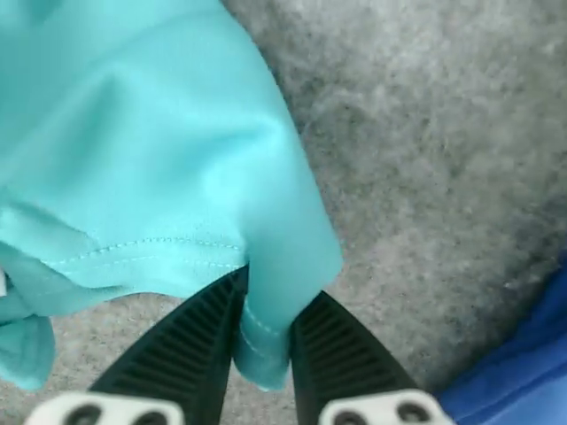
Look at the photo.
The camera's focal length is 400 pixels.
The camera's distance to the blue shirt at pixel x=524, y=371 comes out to 0.146m.
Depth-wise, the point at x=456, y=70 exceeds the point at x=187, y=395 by 0.051m.
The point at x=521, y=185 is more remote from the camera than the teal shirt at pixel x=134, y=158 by 0.026m.
